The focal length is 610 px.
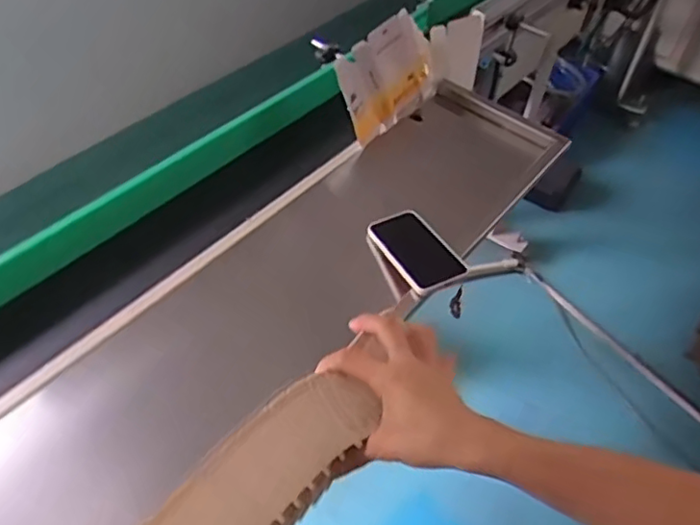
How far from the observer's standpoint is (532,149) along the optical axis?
1.064 m

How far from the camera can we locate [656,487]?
0.435 meters

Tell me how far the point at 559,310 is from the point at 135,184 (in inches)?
58.66

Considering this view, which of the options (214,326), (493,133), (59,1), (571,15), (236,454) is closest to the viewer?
(236,454)

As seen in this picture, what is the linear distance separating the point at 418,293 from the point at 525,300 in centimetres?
125.7

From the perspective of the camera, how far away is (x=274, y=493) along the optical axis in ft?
1.528

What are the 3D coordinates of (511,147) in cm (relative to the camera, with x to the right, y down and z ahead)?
(28.5, -20.3, 108.5)

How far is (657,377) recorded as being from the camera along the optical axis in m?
1.769

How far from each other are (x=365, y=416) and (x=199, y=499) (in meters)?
0.148

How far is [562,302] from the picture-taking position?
6.632 feet

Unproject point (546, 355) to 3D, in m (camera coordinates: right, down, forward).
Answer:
(0.585, 0.276, 1.824)

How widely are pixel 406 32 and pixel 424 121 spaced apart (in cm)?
15.4

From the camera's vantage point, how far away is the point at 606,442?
5.744 feet

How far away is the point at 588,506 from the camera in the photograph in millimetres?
445

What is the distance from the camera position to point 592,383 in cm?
178.8

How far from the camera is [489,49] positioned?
125.0cm

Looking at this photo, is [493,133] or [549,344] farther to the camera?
[549,344]

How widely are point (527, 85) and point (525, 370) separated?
1380mm

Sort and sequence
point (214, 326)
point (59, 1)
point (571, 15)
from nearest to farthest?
1. point (214, 326)
2. point (571, 15)
3. point (59, 1)

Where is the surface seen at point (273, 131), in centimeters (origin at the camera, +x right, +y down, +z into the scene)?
(-11.4, -19.6, 91.7)

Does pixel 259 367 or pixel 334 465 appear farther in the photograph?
pixel 259 367

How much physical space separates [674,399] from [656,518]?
1502 mm

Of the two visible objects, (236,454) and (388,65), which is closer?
(236,454)
